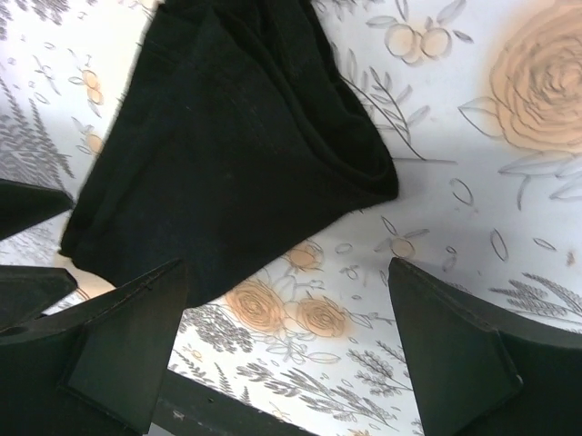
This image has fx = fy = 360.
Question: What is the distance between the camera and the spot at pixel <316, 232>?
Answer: 16.0 centimeters.

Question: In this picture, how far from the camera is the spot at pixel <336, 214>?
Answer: 14.9 centimeters.

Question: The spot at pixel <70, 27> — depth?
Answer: 16.6 centimeters.

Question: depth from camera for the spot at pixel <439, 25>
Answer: 10.4 centimeters.

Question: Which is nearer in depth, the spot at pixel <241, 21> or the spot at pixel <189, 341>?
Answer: The spot at pixel <241, 21>.

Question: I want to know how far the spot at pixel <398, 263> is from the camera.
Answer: 13.9 centimeters.

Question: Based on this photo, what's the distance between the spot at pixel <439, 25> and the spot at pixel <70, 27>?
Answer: 16.3 centimeters.

